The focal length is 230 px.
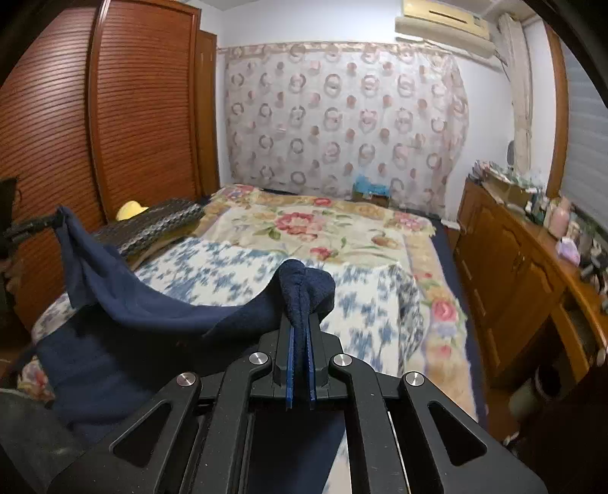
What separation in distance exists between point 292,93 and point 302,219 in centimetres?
134.9

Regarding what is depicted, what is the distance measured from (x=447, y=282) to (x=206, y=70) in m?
2.53

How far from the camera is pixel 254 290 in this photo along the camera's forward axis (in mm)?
399

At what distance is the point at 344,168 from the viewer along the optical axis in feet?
6.59

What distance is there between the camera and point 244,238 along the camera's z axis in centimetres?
108.5

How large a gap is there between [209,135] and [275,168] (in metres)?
0.77

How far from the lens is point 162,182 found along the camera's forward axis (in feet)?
3.72

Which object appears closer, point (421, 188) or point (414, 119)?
point (414, 119)

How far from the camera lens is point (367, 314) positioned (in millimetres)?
351

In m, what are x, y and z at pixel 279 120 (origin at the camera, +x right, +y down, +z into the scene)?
(-0.162, -1.224, 1.943)

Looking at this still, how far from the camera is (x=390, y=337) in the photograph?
31.0cm

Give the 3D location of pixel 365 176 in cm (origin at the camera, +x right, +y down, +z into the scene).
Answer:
(61.4, -68.4, 198.0)

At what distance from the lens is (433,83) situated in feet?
4.37

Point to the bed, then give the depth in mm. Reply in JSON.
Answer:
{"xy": [342, 235], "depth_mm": 1147}

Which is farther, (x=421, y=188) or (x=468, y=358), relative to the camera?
(x=421, y=188)

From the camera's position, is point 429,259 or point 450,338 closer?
point 450,338

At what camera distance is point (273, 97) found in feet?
6.03

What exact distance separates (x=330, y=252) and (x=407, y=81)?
1.68m
